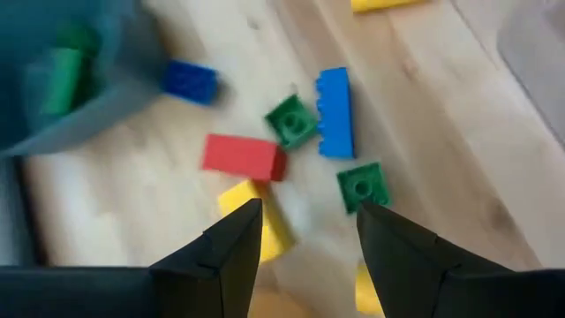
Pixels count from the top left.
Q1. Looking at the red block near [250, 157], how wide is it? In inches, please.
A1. 1.1

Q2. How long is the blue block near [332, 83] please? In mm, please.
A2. 66

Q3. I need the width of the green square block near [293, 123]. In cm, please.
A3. 3.1

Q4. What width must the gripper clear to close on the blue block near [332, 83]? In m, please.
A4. 0.022

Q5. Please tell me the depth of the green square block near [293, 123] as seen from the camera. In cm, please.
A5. 23.1

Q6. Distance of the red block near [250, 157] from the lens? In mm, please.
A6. 222

